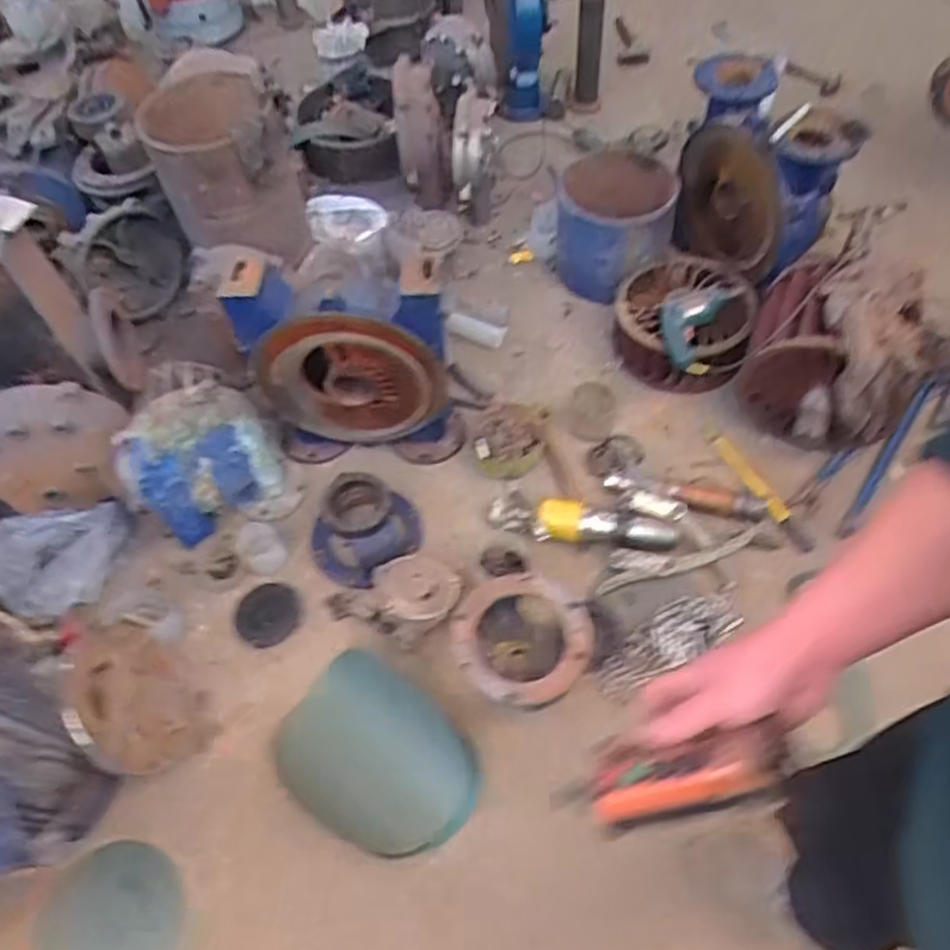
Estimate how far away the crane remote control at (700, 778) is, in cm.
57.1
